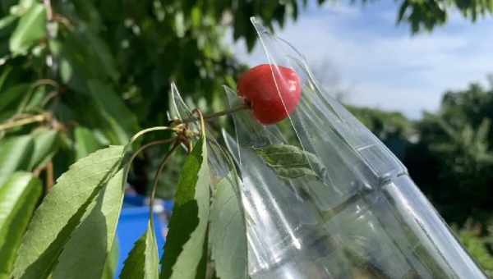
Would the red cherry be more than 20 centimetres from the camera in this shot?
yes
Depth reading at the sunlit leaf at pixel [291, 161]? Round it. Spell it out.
thirty-three centimetres
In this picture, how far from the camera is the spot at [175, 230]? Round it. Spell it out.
thirty-three centimetres
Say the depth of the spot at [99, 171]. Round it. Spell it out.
thirty-five centimetres
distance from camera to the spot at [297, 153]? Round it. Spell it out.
thirty-three centimetres
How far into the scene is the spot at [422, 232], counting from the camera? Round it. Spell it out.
thirty-three centimetres
